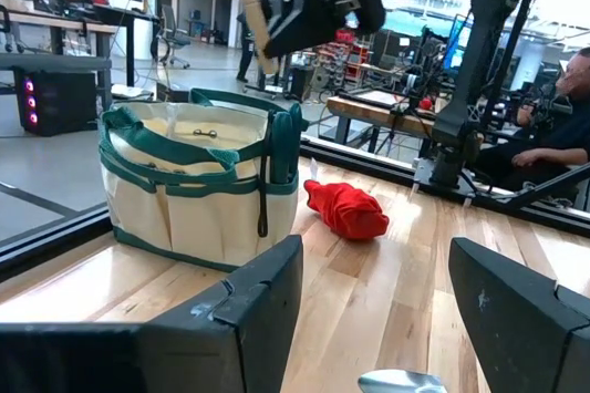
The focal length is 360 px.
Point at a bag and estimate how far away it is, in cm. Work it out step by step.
Location: (202, 177)
Endpoints: (102, 165), (296, 191)
Apparent size = sqrt((296 - 102)^2 + (191 - 165)^2) = 196 px
Real size: about 18.5 cm
Distance = focal length * real size / apparent size = 360 * 18.5 / 196 = 34.0 cm
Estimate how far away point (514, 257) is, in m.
0.571
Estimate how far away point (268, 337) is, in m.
0.074
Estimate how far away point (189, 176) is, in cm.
31.3
